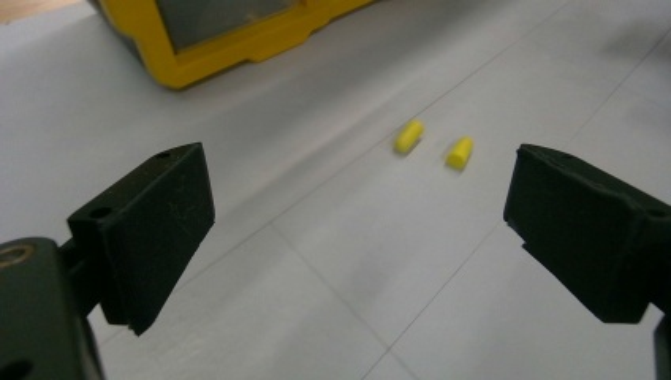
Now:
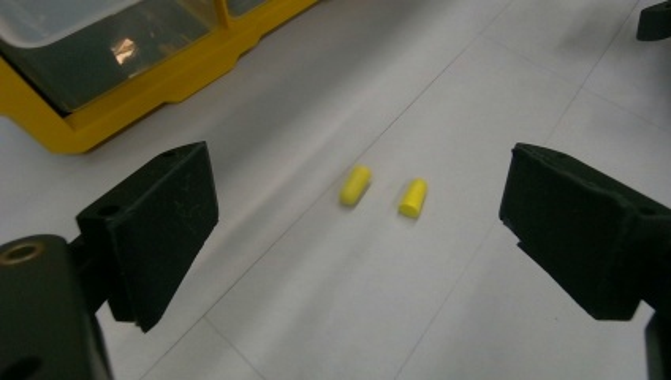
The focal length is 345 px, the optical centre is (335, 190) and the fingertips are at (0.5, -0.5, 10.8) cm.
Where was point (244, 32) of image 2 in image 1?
[318, 11]
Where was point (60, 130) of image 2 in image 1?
[170, 61]
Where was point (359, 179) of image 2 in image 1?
[410, 136]
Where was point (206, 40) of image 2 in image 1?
[286, 13]
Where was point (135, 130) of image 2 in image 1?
[219, 80]
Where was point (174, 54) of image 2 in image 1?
[260, 20]
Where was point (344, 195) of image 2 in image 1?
[397, 146]
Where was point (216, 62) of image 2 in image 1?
[291, 33]
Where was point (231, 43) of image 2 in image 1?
[306, 19]
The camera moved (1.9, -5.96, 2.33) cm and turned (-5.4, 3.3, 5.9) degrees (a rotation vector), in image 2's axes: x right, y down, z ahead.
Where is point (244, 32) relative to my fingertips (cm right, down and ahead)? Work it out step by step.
Same point in image 1: (318, 11)
Lens distortion: small
Without the rotation = (318, 11) rotated by (5.4, -3.3, -5.9) degrees = (275, -30)
Disparity in y = -30 - 32 = -62 px
Pixels from centre = -30 - 190 = -220 px
Depth = (focal length · move down - pixels from centre · move ahead) / disparity = (345 · (-5.96) - (-220) · 2.33) / (-62) = (-2056.2 - (-512.6)) / (-62) = -1543.6 / (-62) = 24.9 cm
Right of the camera = (x - centre x) · depth / focal length = (244 - 335) · 24.9 / 345 = -6.6 cm
Down from the camera = (y - centre y) · depth / focal length = (32 - 190) · 24.9 / 345 = -11.4 cm
Offset = (right, down, depth) - fingertips = (-6.6, -11.4, 24.9) - (0.5, -0.5, 10.8) = (-7.1, -10.9, 14.1) cm
If I closed now, would that point be between the fingertips? no
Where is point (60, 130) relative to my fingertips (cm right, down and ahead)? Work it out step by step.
Same point in image 1: (170, 61)
Lens distortion: small
Without the rotation = (170, 61) rotated by (5.4, -3.3, -5.9) degrees = (122, 38)
Disparity in y = 38 - 130 = -92 px
Pixels from centre = 38 - 190 = -152 px
Depth = (focal length · move down - pixels from centre · move ahead) / disparity = (345 · (-5.96) - (-152) · 2.33) / (-92) = (-2056.2 - (-354.16)) / (-92) = -1702.04 / (-92) = 18.5 cm
Right of the camera ≈ -14.9 cm
Down from the camera ≈ -3.3 cm
Offset = (right, down, depth) - fingertips = (-14.9, -3.3, 18.5) - (0.5, -0.5, 10.8) = (-15.4, -2.8, 7.7) cm
If I closed now, would that point be between the fingertips? no
